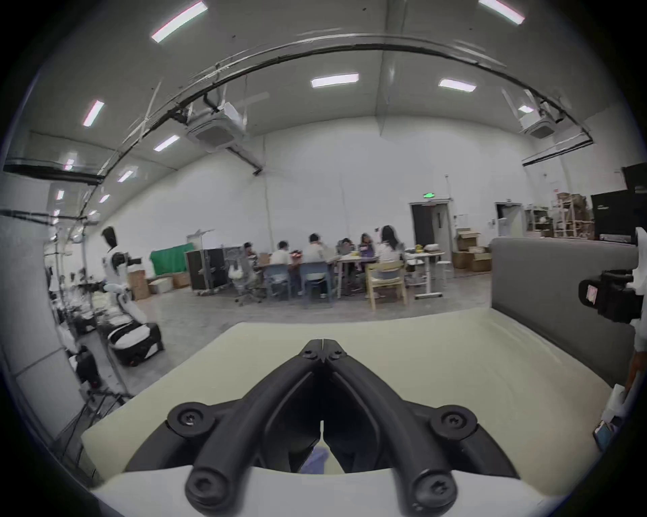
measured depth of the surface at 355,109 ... 5.10 meters.
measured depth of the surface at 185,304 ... 3.87 meters.
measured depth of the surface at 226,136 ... 2.79 meters.
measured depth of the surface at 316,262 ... 3.11 meters.
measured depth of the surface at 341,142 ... 5.69 meters.
